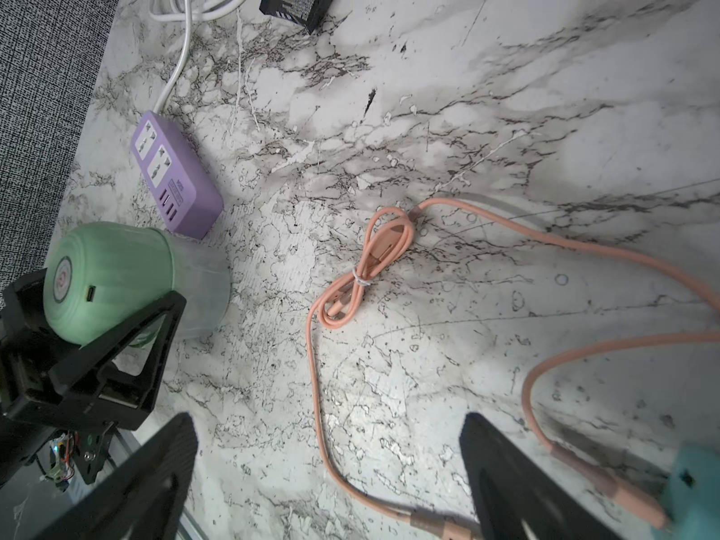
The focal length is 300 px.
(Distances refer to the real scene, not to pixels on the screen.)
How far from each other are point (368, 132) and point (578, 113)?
0.125 metres

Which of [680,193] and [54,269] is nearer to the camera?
[680,193]

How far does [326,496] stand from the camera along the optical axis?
0.682 ft

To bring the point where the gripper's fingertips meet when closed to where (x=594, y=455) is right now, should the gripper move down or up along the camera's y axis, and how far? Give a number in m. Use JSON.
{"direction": "down", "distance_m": 0.032}

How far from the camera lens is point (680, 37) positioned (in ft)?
0.523

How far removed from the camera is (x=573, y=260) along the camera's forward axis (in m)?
0.167

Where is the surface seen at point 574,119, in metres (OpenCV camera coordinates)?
(0.114, -0.076, 0.173)

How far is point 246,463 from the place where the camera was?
0.240 metres

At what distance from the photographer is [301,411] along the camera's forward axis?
0.224 metres

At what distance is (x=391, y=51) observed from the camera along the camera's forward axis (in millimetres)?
228

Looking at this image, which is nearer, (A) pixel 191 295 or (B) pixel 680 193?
(B) pixel 680 193

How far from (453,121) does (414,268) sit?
93 millimetres

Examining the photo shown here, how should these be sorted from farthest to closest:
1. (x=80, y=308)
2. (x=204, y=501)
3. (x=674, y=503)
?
(x=204, y=501) → (x=80, y=308) → (x=674, y=503)

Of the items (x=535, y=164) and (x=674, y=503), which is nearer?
(x=674, y=503)

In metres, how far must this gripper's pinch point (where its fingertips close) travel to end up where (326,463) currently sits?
0.135

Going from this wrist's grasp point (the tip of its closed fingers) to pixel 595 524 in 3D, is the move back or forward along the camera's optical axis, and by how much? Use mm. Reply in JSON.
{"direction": "back", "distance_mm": 32}

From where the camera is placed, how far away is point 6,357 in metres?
0.176

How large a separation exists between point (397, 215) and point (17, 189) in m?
0.699

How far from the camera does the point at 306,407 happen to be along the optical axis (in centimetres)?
22.3

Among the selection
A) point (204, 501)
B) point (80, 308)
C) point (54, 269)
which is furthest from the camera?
point (204, 501)

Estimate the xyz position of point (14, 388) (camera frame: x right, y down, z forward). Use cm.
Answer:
(-20.9, 6.7, 16.3)

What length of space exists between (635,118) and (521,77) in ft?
0.196

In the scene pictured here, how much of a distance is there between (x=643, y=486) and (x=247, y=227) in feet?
0.945

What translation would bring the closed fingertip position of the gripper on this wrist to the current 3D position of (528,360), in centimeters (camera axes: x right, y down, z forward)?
(9.7, -0.4, 7.4)

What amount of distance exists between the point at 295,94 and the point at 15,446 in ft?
1.029

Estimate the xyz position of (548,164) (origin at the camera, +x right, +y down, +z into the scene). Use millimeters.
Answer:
(102, -54, 176)

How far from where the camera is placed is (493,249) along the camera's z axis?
0.599 feet
